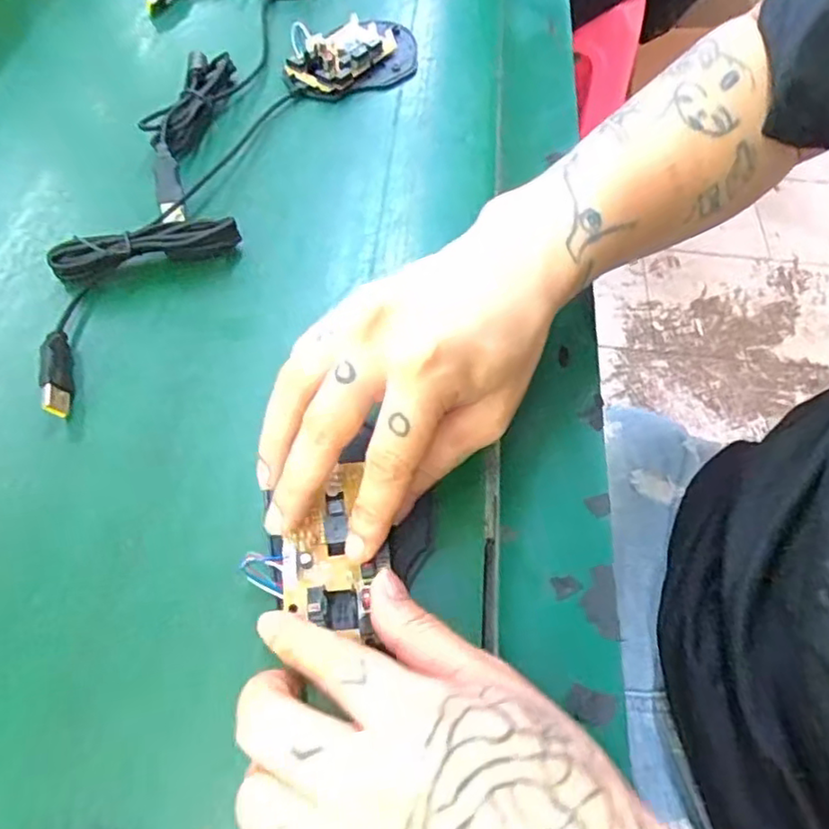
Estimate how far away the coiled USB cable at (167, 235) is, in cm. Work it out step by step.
Edge pixels: (296, 93), (39, 354)
Real size ≈ 20.9 cm
Size in the image = √((296 − 39)² + (354 − 93)²) = 366 px
Focal length ≈ 640 px
Distance = focal length × real size ÷ size in the image = 640 × 20.9 ÷ 366 = 36.5 cm
